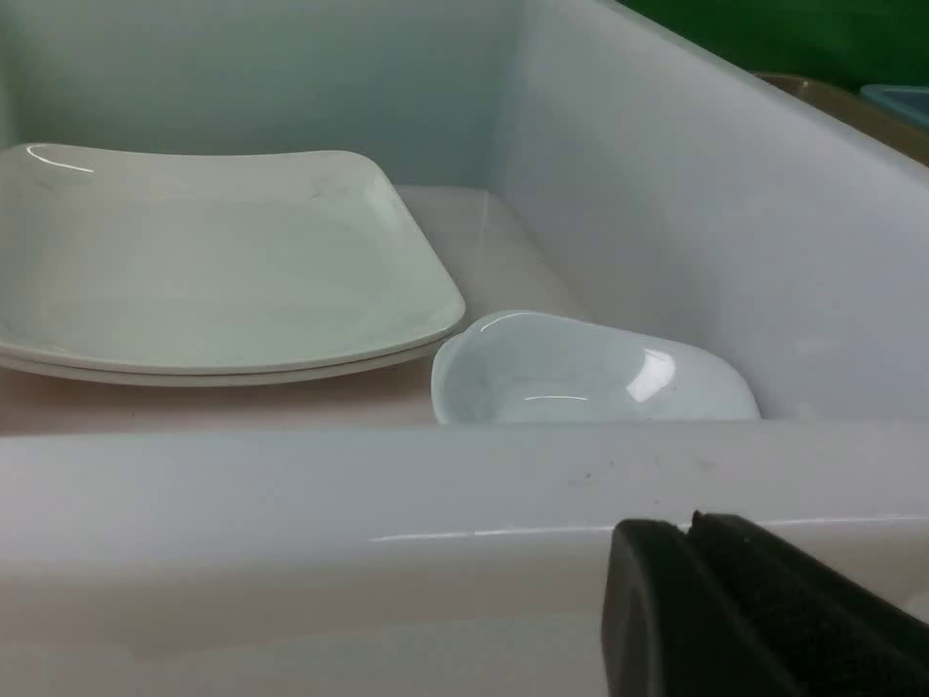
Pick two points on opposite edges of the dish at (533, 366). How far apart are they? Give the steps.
Real size ≈ 12.5 cm
Edges: (432, 368), (727, 364)
Size in the image = √((727 − 432)² + (368 − 364)²) = 295 px
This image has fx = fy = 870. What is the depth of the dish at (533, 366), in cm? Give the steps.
Depth = focal length × real size / size in the image = 870 × 12.5 / 295 = 36.9 cm
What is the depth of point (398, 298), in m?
0.462
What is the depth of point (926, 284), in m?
0.290
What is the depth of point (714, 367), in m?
0.367
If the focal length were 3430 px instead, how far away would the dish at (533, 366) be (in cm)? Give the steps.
Depth = focal length × real size / size in the image = 3430 × 12.5 / 295 = 145.3 cm
